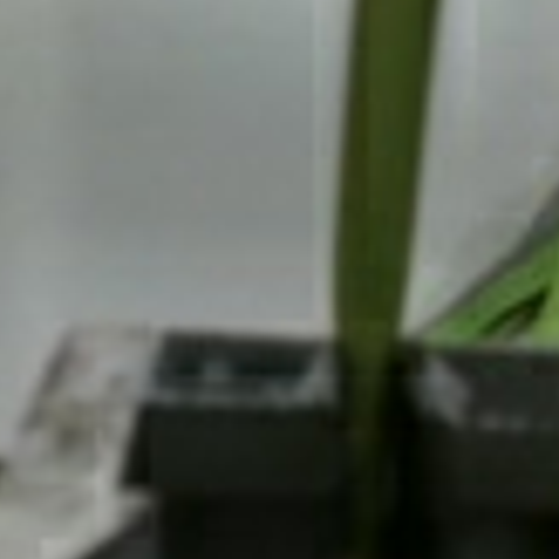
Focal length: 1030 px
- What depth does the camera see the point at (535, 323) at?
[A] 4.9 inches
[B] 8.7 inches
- B
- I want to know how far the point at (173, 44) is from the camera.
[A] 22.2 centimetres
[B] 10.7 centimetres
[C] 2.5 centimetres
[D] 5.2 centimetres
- A
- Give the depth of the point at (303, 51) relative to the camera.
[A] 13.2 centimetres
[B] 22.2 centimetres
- B
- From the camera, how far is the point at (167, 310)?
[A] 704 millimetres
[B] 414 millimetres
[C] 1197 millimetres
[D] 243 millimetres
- D
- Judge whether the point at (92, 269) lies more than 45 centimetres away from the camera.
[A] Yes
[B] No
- B
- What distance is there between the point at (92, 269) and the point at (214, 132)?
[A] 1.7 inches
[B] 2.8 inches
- A
